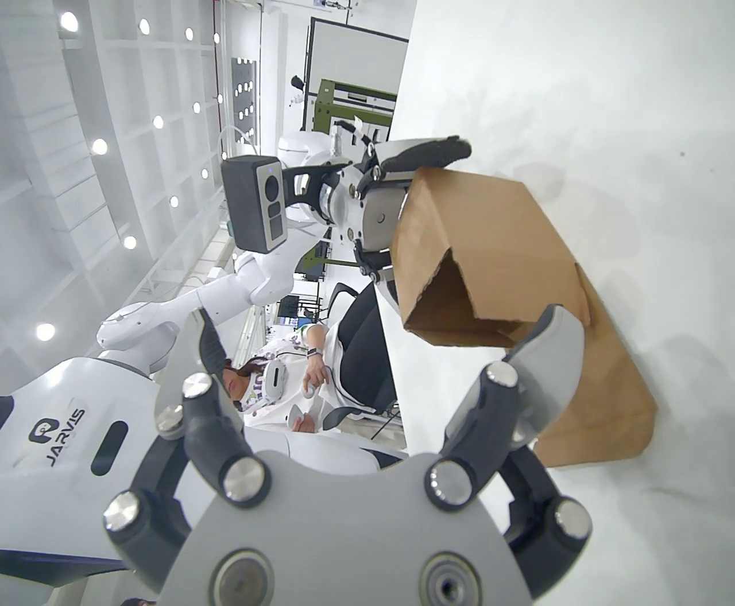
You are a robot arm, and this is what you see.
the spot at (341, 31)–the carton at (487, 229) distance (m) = 1.62
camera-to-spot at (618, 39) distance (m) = 0.12
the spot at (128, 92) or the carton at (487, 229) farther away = spot at (128, 92)
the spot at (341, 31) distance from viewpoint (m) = 1.24
